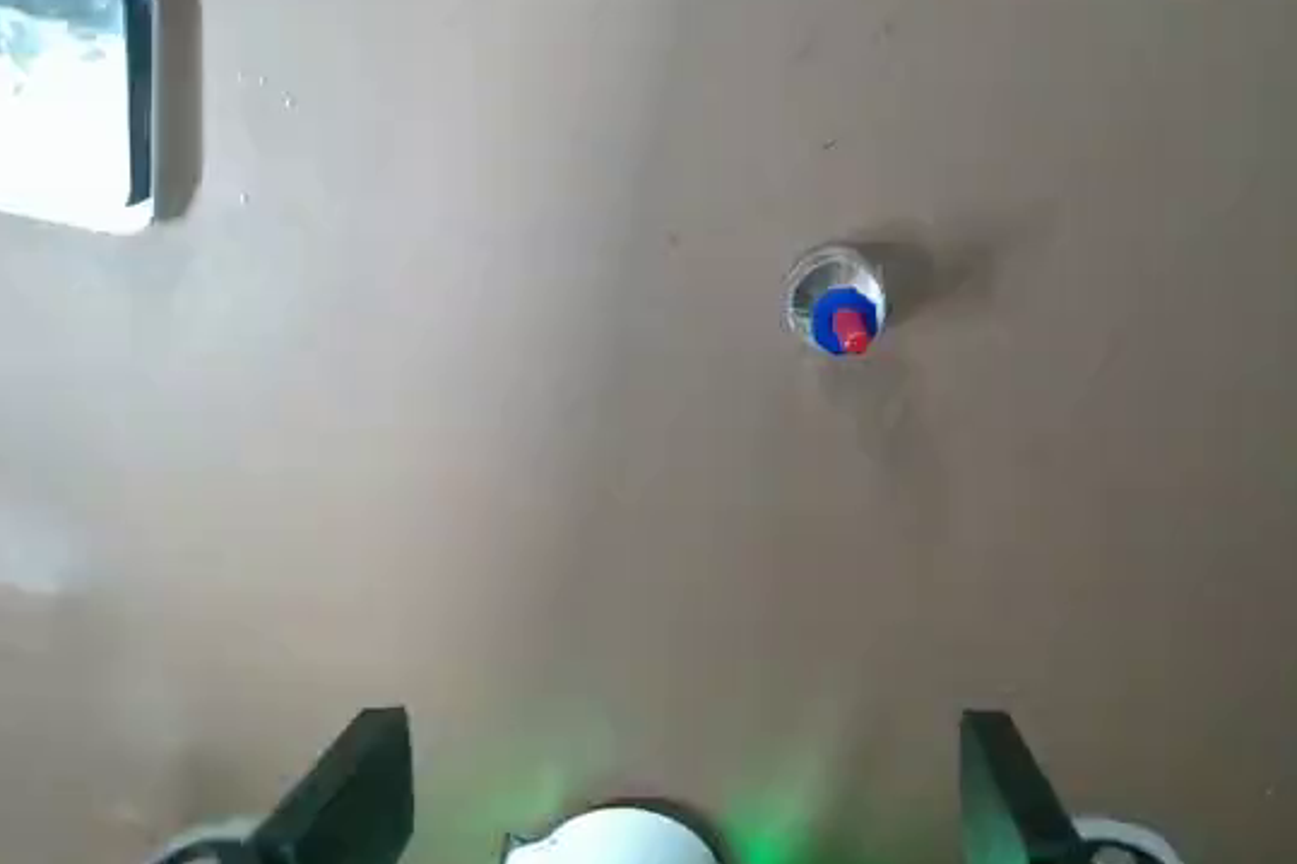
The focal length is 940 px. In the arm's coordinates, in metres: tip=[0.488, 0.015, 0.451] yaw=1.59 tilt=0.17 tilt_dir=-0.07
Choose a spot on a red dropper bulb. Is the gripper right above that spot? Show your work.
Red dropper bulb: at (850, 328)
Where the gripper would land: (743, 279)
Offset right in the picture ≈ 0.057 m
Offset up in the picture ≈ -0.007 m
Picture right, in the arm's axes = (cos(yaw), sin(yaw)) = (cos(1.59), sin(1.59)) = (-0.019, 1.000)
Picture up, in the arm's axes = (-sin(yaw), cos(yaw)) = (-1.000, -0.019)
Move = offset right × picture right + offset up × picture up = 0.057 × (-0.019, 1.000) + (-0.007) × (-1.000, -0.019) = (0.006, 0.057) m
Target = tip + move = (0.488, 0.015) + (0.006, 0.057) = (0.494, 0.072) m
Length of the move = √(0.006² + 0.057²) = 0.057 m
Lined up (within 0.02 m)? 0.057 ≥ 0.02, so no
